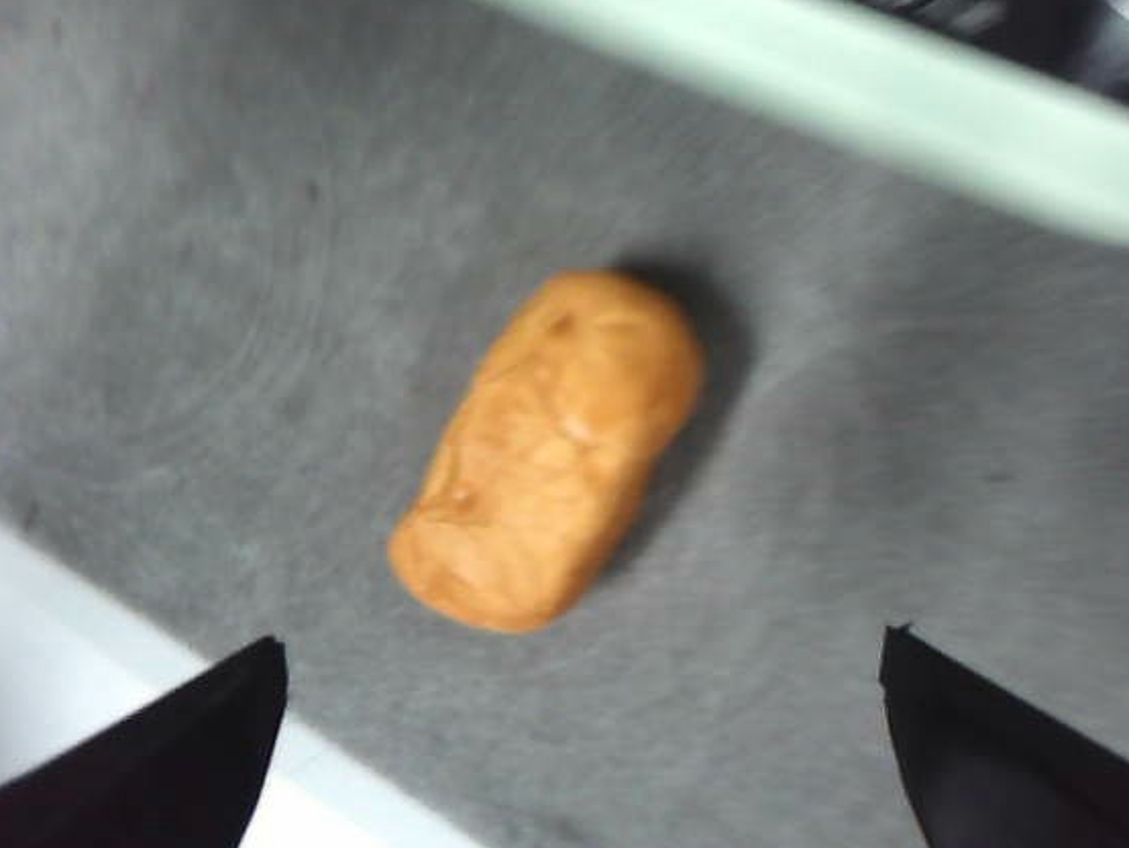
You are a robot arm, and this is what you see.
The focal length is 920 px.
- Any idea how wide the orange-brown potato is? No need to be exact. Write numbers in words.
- five centimetres
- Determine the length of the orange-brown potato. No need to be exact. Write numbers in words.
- nine centimetres
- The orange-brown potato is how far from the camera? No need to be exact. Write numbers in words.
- twenty centimetres
